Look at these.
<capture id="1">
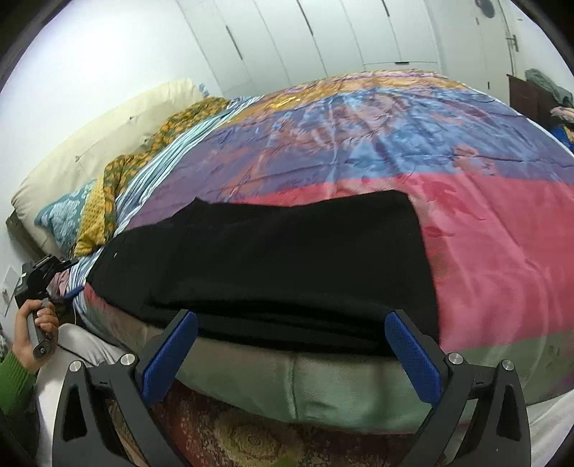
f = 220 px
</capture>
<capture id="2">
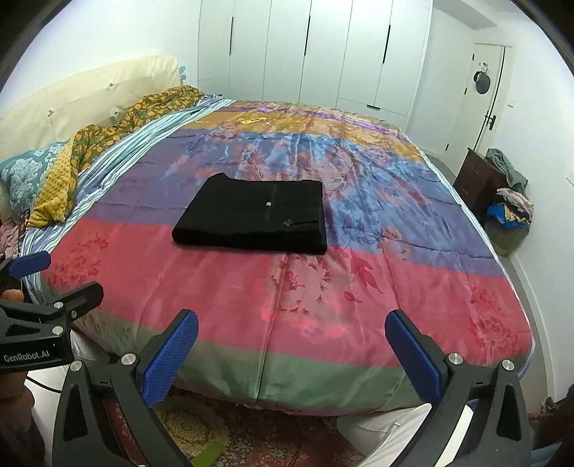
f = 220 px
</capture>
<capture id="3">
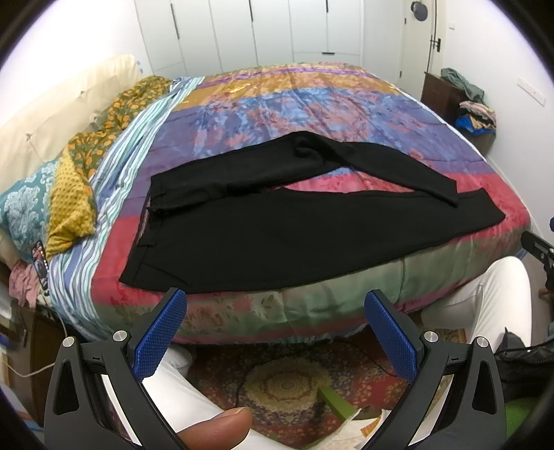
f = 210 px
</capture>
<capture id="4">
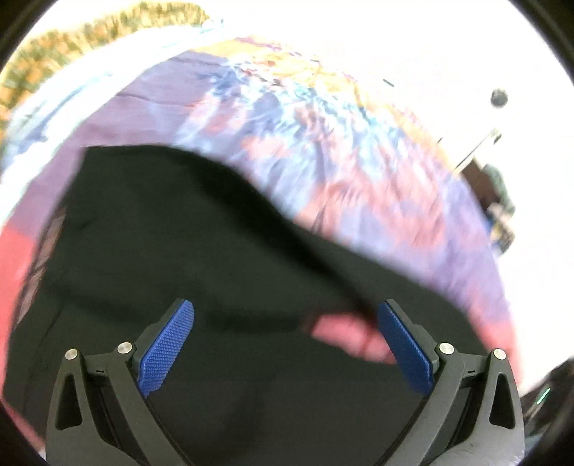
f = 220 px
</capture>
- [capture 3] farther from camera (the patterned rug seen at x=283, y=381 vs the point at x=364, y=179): the patterned rug seen at x=283, y=381
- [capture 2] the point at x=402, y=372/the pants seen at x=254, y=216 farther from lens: the pants seen at x=254, y=216
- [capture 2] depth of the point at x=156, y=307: 30.6 centimeters
